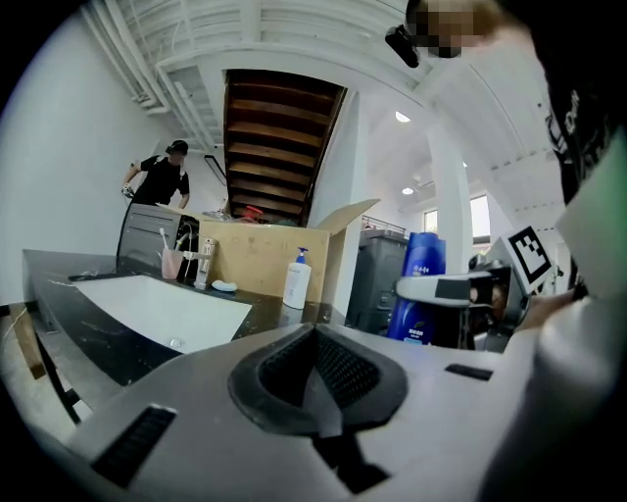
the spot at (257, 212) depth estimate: 90 centimeters
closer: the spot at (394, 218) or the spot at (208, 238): the spot at (208, 238)
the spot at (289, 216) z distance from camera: 264 centimeters
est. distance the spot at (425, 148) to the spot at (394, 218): 205 centimeters
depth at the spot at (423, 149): 168 centimeters
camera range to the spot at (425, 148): 164 centimeters
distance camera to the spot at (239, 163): 184 centimeters
